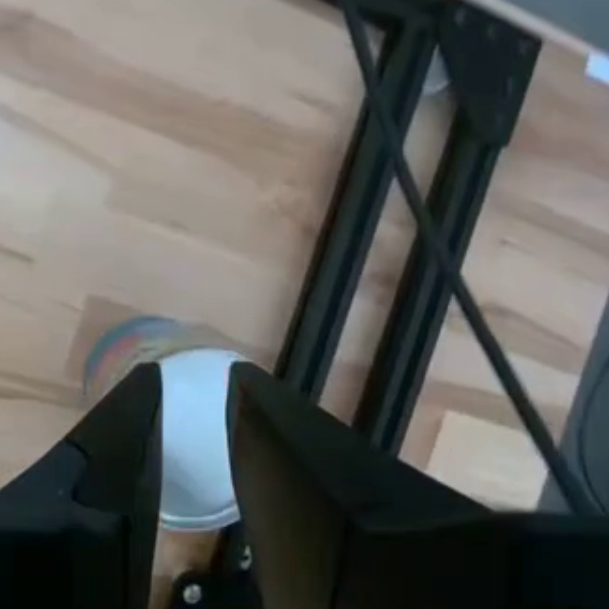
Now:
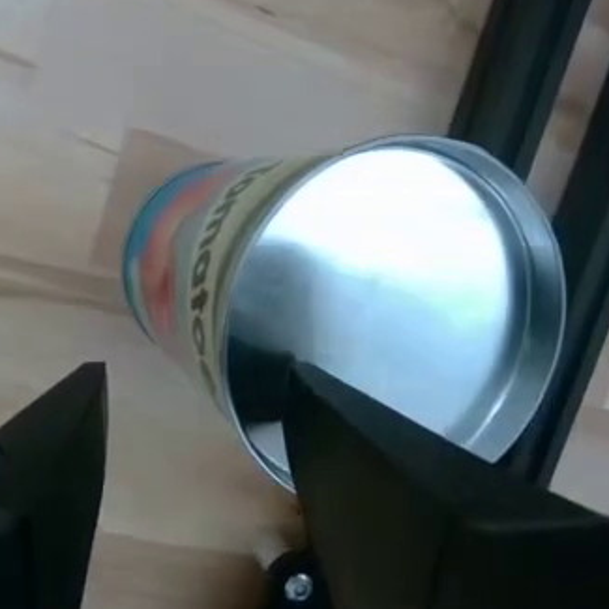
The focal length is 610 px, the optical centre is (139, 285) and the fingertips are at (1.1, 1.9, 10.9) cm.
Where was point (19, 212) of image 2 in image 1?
[21, 347]
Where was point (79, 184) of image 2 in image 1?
[57, 331]
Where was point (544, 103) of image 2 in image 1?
[352, 282]
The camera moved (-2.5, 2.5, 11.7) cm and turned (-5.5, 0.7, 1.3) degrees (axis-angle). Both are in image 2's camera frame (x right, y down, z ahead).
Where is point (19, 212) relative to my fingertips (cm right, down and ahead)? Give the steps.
Same point in image 1: (21, 347)
Lens distortion: small
With the camera's turn undone = (21, 347) rotated by (5.5, -0.7, -1.3) degrees = (15, 291)
Shift in y = 291 - 212 = 79 px
Pixels from centre = 291 - 285 = 6 px
Depth = (focal length * move down - pixels from centre * move ahead) / shift = (610 * 2.5 - 6 * 11.7) / 79 = (1525 - 70.2) / 79 = 1454.8 / 79 = 18.4 cm
Right of the camera = (x - centre x) * depth / focal length = (19 - 139) * 18.4 / 610 = -3.6 cm
Down from the camera = (y - centre y) * depth / focal length = (212 - 285) * 18.4 / 610 = -2.2 cm
Offset = (right, down, depth) - fingertips = (-3.6, -2.2, 18.4) - (1.1, 1.9, 10.9) = (-4.7, -4.1, 7.5) cm
Would the fingertips close on that exact spot? no
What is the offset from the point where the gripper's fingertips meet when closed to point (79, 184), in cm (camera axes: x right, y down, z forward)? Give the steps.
Same point in image 1: (57, 331)
Lens distortion: small
With the camera's turn undone = (57, 331) rotated by (5.5, -0.7, -1.3) degrees = (50, 274)
Shift in y = 274 - 184 = 90 px
Pixels from centre = 274 - 285 = -11 px
Depth = (focal length * move down - pixels from centre * move ahead) / shift = (610 * 2.5 - (-11) * 11.7) / 90 = (1525 - (-128.7)) / 90 = 1653.7 / 90 = 18.4 cm
Right of the camera = (x - centre x) * depth / focal length = (79 - 139) * 18.4 / 610 = -1.8 cm
Down from the camera = (y - centre y) * depth / focal length = (184 - 285) * 18.4 / 610 = -3.0 cm
Offset = (right, down, depth) - fingertips = (-1.8, -3.0, 18.4) - (1.1, 1.9, 10.9) = (-2.9, -4.9, 7.5) cm
Would the fingertips close on that exact spot? no
